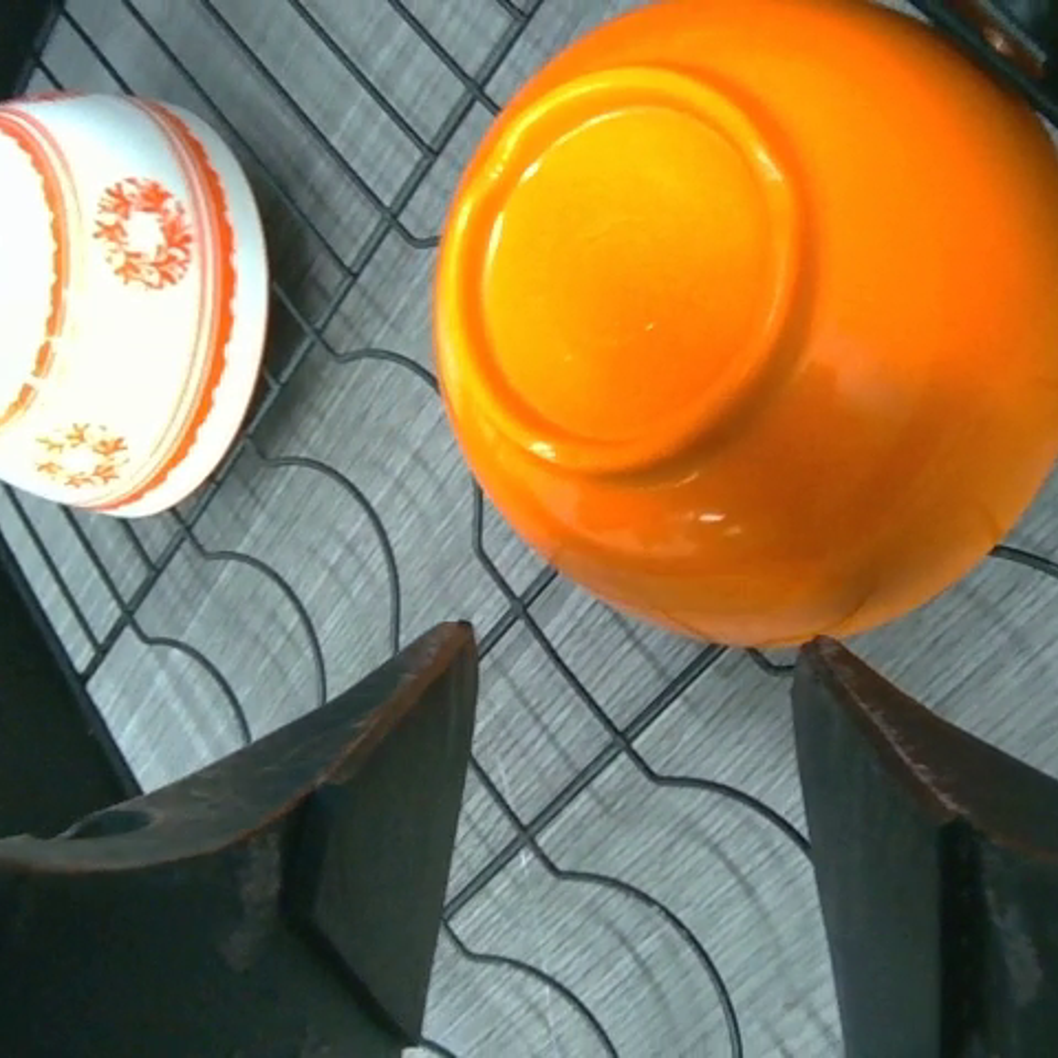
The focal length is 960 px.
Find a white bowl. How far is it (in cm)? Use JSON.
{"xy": [47, 252], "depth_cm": 21.1}
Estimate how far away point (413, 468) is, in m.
0.224
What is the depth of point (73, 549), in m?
0.282
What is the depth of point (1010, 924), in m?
0.063
